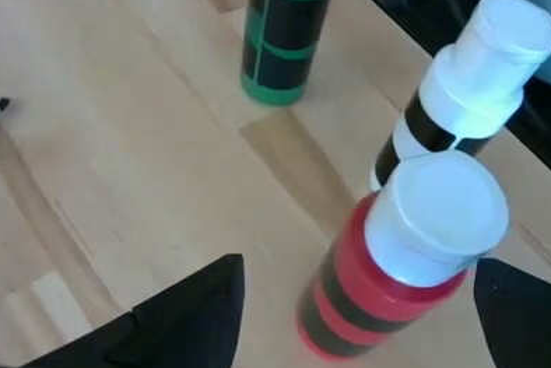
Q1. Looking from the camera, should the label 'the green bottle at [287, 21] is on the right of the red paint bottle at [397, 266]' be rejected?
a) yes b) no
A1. a

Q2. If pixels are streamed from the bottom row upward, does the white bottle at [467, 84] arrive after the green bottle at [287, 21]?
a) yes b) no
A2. b

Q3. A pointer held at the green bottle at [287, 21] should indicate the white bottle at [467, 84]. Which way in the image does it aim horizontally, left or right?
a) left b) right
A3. b

